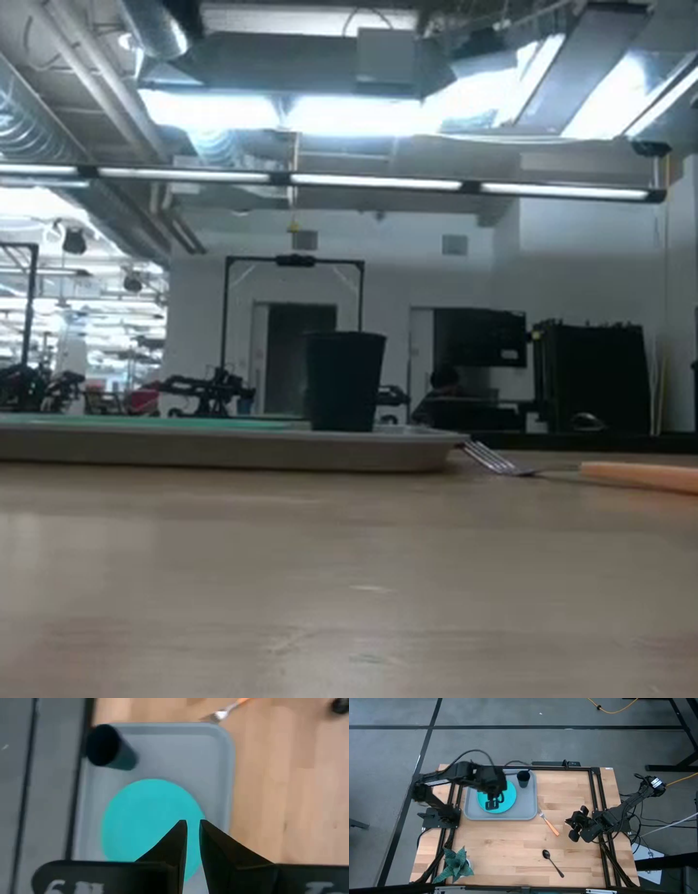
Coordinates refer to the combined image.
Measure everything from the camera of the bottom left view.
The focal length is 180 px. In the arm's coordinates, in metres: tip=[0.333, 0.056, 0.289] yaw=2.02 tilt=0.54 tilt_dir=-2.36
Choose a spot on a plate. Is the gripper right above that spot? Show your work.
Plate: pixel (142, 818)
Spot straight below the gripper: (206, 826)
Error right in the picture ~ -0.147 m
Error up in the picture ~ 0.020 m
Picture right, in the arm's axes = (cos(yaw), sin(yaw)) = (cos(2.02), sin(2.02)) = (-0.434, 0.901)
Picture up, in the arm's axes = (-sin(yaw), cos(yaw)) = (-0.901, -0.434)
Move = error right * picture right + error up * picture up = -0.147 * (-0.434, 0.901) + 0.020 * (-0.901, -0.434) = (0.046, -0.141) m
Goal = tip + move = (0.333, 0.056) + (0.046, -0.141) = (0.379, -0.085) m
Length of the move = sqrt(0.046**2 + (-0.141)**2) = 0.148 m
Lined up (within 0.02 m)? 0.148 >= 0.02, so no
